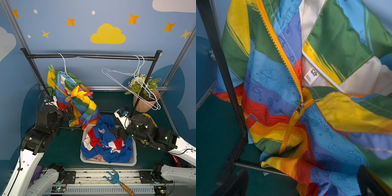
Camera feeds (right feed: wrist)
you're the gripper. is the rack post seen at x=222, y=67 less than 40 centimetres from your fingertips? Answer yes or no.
Yes

